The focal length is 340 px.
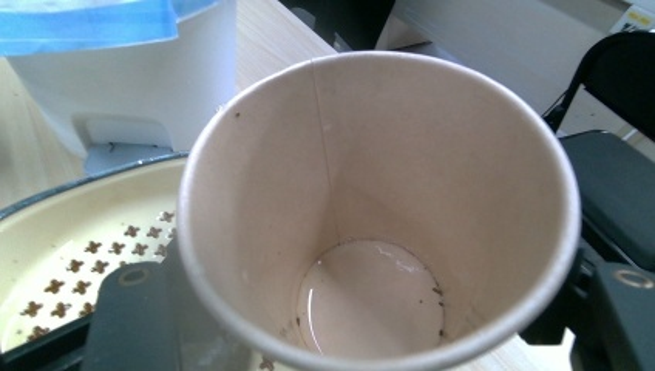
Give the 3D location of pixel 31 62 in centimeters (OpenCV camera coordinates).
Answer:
(-20.5, -8.6, 23.2)

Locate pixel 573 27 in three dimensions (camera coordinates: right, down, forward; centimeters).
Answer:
(87.7, -56.3, 117.7)

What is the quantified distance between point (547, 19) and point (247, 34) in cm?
123.9

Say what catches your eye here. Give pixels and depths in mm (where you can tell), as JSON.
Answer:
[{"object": "paper cup", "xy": [371, 169]}, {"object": "strainer", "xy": [70, 255], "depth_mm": 162}]

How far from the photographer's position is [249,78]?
455 mm

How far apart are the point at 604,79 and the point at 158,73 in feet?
2.796

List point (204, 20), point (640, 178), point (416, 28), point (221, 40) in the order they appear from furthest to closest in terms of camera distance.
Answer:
point (416, 28), point (640, 178), point (221, 40), point (204, 20)

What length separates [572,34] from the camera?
1191 millimetres

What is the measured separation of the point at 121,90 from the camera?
25.1 cm

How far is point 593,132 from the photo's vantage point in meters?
0.973

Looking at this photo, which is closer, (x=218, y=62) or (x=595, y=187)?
(x=218, y=62)

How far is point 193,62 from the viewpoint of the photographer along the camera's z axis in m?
0.259

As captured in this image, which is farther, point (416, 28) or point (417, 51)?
point (417, 51)

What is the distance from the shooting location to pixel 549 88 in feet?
4.313

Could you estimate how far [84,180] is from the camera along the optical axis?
0.164 m

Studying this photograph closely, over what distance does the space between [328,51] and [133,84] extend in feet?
1.166

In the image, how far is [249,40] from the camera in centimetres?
51.7

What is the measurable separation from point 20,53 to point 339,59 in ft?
0.611
